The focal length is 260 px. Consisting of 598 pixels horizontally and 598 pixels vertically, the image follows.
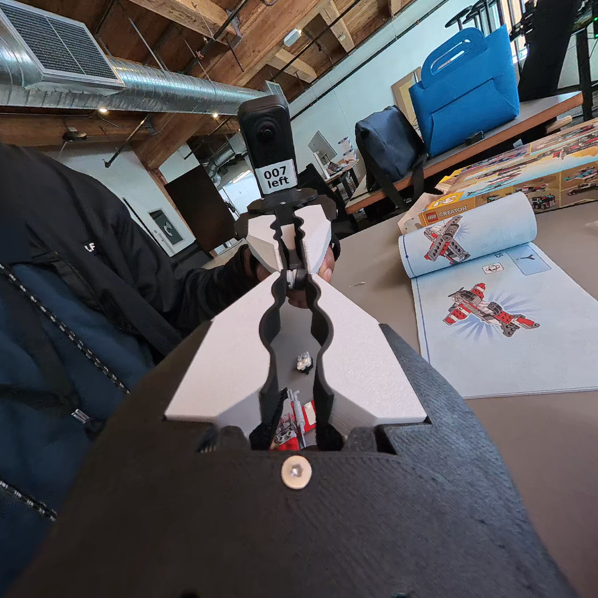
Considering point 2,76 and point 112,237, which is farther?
point 2,76

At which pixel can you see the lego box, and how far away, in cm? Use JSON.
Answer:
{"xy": [520, 177], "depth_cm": 33.2}

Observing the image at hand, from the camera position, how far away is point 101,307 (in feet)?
1.02

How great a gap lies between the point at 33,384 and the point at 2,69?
2.77m

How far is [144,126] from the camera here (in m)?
4.64

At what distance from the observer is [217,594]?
3.7 cm

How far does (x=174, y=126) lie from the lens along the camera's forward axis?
15.757 feet

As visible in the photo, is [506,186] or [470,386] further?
[506,186]

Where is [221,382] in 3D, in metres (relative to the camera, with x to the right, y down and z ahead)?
(-0.022, 0.024, 0.072)

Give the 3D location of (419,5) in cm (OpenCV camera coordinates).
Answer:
(233.5, -571.5, 494.1)

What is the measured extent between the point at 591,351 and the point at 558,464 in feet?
0.27

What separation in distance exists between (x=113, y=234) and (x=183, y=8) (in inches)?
163.28

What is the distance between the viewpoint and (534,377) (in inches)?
6.74

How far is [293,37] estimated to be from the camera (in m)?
3.88

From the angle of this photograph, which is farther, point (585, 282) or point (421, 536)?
point (585, 282)

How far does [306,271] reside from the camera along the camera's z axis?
0.15 m

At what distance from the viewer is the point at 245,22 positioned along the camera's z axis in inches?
147.83

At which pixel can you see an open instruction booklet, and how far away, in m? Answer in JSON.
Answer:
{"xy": [487, 338], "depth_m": 0.213}

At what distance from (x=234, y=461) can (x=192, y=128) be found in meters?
6.14
